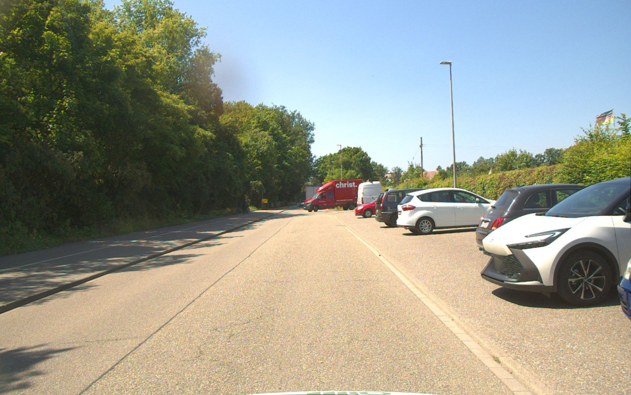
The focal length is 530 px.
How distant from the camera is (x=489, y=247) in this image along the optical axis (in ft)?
25.7

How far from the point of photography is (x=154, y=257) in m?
15.7

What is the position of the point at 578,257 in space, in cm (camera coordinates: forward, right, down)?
(682, 332, 78)

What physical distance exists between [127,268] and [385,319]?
887 cm

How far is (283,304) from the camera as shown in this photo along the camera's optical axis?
7541 millimetres

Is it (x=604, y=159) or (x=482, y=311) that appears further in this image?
(x=604, y=159)

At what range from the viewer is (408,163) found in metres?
76.9

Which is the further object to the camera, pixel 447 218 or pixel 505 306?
pixel 447 218

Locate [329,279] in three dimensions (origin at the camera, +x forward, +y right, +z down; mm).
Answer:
(9779, 156, 1497)

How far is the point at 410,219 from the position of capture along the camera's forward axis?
19.5 meters

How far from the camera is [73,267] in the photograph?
13088 mm

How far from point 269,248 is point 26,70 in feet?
49.3

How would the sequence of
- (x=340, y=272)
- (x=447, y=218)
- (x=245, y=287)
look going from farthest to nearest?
(x=447, y=218), (x=340, y=272), (x=245, y=287)

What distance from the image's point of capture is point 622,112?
1562 centimetres

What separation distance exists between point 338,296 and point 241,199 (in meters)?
63.0

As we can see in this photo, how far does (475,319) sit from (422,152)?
61.2 meters

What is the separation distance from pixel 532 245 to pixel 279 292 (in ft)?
12.6

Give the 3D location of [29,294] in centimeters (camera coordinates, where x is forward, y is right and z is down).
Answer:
(942, -517, 168)

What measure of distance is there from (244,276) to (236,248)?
661 cm

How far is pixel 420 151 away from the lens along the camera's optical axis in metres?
66.4

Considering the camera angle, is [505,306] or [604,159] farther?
[604,159]

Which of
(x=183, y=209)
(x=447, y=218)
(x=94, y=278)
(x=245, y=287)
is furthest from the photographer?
(x=183, y=209)

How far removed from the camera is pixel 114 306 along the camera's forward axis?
26.7 feet
